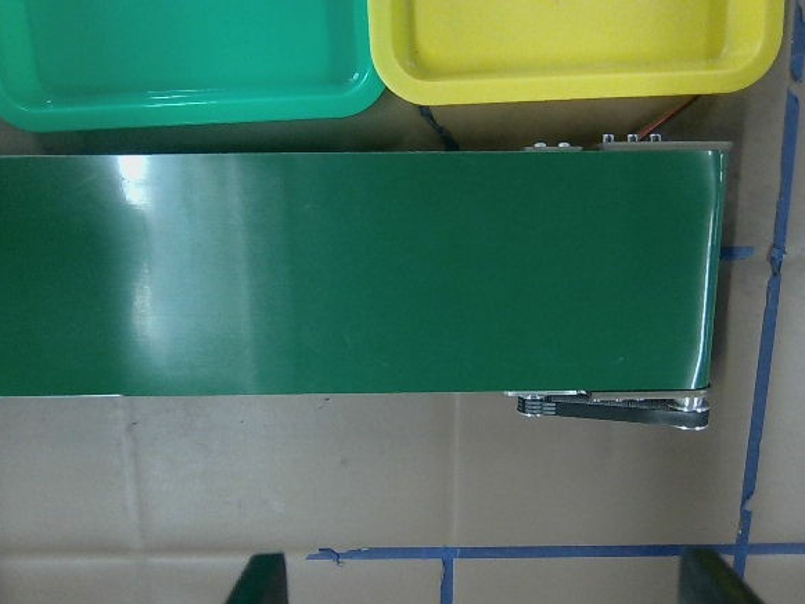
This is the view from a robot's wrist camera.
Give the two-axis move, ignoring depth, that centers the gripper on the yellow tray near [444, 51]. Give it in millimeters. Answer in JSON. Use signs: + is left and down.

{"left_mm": 5, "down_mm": -220}

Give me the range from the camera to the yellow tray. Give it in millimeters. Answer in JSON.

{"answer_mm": 428}

